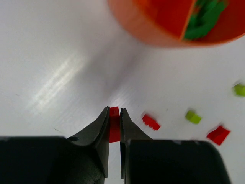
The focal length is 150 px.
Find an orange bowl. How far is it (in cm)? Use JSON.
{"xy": [141, 27], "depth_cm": 13.0}
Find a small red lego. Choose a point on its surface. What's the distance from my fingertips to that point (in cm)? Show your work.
Where the fingertips would meet: at (115, 110), depth ≈ 14.9 cm
Small red lego: at (114, 128), depth ≈ 13.8 cm
Ahead = object depth − fingertip depth = 13.8 − 14.9 = -1.1 cm
Right of the fingertips ≈ -0.1 cm
Down from the fingertips ≈ 1.5 cm
Total distance = √(ahead² + right² + down²) = √((-1.1)² + (-0.1)² + 1.5²) = 1.9 cm
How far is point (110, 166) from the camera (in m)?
0.235
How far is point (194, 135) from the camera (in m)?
0.251
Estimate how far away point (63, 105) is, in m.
0.197
